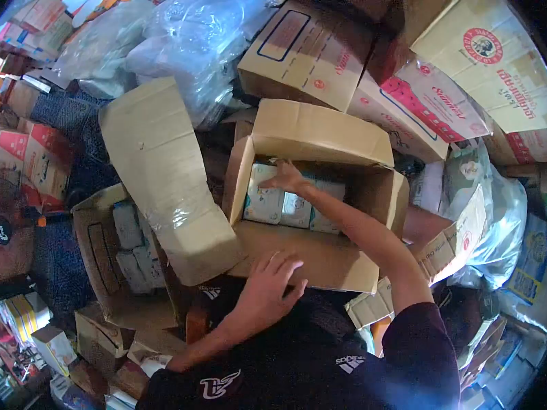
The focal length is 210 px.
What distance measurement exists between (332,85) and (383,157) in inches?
10.78

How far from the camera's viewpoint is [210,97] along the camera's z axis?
62.8 centimetres

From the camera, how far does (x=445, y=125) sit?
0.47 m

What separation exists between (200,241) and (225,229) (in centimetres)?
5.3

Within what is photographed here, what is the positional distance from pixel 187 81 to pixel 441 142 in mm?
871

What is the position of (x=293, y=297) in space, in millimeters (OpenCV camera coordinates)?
(33, 148, 313)

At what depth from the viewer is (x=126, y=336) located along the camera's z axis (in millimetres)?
564

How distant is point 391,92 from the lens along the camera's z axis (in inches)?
20.04

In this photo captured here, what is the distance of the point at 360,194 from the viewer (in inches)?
21.50

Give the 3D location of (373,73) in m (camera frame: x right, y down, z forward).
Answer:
(0.332, -0.423, 0.527)

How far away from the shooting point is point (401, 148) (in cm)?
68.3

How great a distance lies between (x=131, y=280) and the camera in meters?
0.55

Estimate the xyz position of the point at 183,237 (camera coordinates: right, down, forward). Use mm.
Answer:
(-148, 54, 323)

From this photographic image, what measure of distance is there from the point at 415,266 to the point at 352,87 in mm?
518

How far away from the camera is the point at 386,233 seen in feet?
1.15

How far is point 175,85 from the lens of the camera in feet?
0.95

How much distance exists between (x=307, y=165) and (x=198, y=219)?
0.38m
